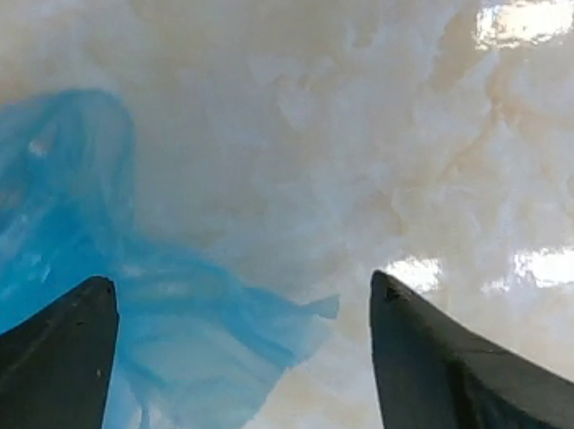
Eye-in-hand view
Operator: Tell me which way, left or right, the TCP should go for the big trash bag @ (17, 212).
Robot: Left
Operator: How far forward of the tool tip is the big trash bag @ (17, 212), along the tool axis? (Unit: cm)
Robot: 8.8 cm
